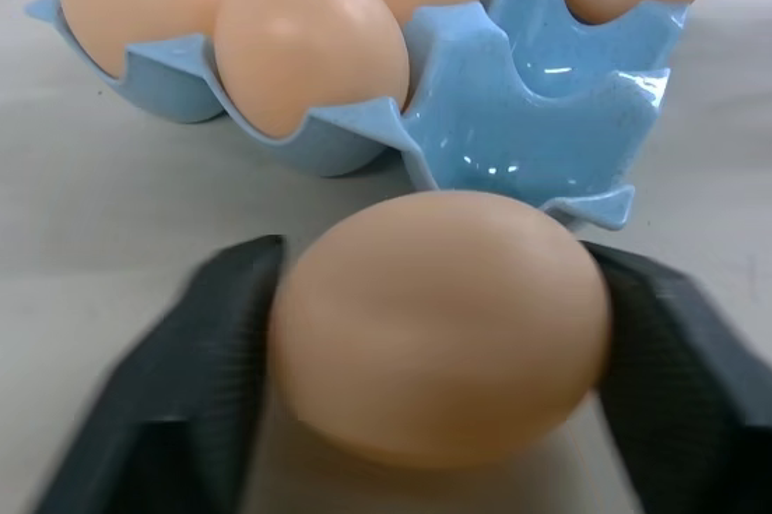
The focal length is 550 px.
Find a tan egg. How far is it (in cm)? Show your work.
Pixel: (441, 324)
Edges: (270, 330), (609, 330)
Size in the image = 609 − 270 = 339 px
Real size ≈ 4.7 cm
Distance = focal length × real size ÷ size in the image = 550 × 4.7 ÷ 339 = 7.6 cm
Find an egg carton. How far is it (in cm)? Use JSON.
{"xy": [534, 106], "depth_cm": 11.7}
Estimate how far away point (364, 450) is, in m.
0.07
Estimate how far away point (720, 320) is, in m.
0.07
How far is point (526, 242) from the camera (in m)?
0.07
